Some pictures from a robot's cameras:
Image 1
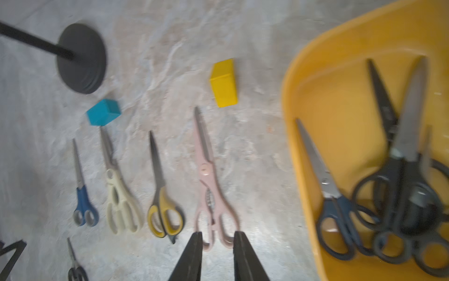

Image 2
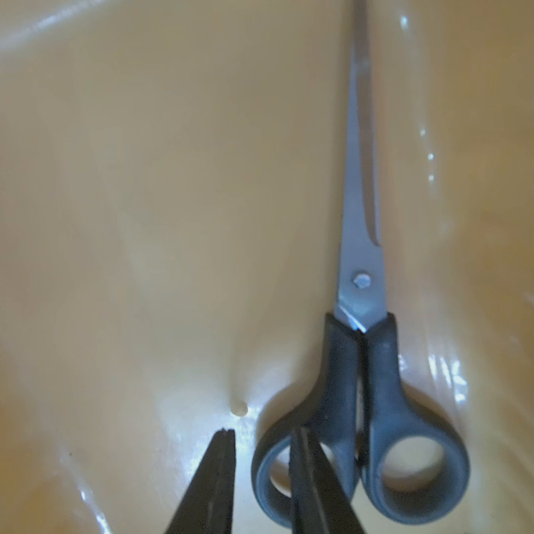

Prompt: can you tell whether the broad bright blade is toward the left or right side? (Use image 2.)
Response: right

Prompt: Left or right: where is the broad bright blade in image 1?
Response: right

